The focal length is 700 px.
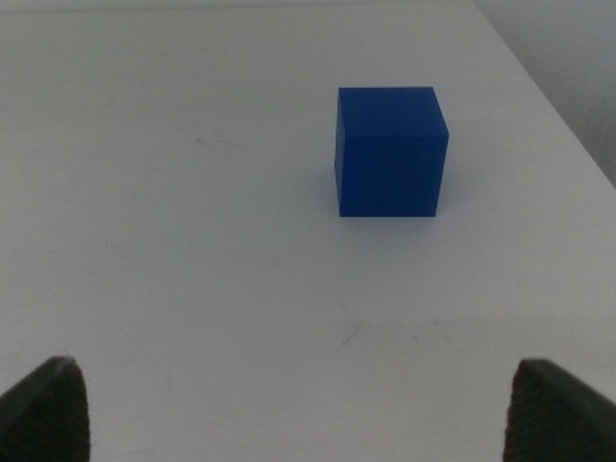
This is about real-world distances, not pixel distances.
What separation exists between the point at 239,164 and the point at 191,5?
249mm

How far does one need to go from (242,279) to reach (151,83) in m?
0.214

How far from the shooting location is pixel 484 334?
31.0 centimetres

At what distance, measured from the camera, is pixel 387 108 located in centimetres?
36.4

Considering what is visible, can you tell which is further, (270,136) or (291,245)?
(270,136)

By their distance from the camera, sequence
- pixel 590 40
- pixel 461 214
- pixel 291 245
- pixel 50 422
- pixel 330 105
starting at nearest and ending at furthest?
pixel 50 422, pixel 291 245, pixel 461 214, pixel 330 105, pixel 590 40

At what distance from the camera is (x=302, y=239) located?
35.9cm

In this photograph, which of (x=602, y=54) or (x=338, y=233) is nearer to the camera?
(x=338, y=233)

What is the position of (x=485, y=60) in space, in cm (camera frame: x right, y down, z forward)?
(13.1, -12.6, 52.5)

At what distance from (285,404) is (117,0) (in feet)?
1.435

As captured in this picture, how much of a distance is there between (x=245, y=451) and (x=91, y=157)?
0.736 feet

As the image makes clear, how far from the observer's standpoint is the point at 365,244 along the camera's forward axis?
0.357 meters

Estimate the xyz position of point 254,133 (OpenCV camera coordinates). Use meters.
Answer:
(-0.034, -0.062, 0.438)

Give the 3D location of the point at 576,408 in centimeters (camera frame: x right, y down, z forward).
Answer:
(3.7, 2.4, 9.9)

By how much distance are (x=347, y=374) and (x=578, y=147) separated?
0.760 feet

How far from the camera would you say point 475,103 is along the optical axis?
47.4 centimetres

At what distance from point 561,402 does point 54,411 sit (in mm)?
72

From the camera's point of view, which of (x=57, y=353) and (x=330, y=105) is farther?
(x=330, y=105)

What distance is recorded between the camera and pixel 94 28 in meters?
0.561

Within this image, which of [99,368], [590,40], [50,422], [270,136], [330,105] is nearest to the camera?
[50,422]

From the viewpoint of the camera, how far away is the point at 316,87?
1.607ft

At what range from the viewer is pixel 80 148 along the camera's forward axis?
0.421 meters

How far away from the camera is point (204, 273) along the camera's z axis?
336 millimetres
